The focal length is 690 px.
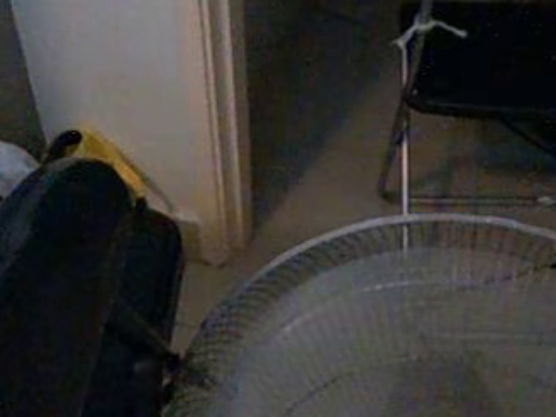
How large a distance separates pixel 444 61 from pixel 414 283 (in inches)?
20.08

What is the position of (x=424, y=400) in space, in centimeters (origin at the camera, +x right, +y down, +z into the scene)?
(9.8, 12.8, 46.8)

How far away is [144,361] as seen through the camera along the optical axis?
0.46 m

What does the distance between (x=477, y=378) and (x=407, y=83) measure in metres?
0.49

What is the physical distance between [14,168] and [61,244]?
0.972 ft

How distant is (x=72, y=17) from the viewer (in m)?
0.96

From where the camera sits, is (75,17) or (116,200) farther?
(75,17)

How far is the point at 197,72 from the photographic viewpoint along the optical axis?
0.94m

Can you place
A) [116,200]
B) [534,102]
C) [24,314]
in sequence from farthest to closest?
[534,102] → [116,200] → [24,314]

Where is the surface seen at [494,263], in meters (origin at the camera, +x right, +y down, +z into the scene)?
(0.141, 0.036, 0.449)

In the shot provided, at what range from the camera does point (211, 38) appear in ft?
2.99

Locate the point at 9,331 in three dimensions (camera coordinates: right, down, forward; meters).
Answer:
(-0.026, 0.012, 0.068)

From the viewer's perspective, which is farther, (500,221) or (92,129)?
(92,129)

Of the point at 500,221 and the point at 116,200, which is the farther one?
the point at 500,221

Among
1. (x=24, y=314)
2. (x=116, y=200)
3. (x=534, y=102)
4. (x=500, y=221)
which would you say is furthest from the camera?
(x=534, y=102)

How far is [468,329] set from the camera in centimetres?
45.8

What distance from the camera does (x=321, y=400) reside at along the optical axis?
0.49 m

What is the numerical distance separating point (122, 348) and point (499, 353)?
24.5cm

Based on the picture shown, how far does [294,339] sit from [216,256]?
644 millimetres

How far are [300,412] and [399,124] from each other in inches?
22.32

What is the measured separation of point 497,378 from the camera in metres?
0.46

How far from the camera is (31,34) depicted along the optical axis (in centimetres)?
99.7

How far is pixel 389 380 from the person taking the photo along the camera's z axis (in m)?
0.47
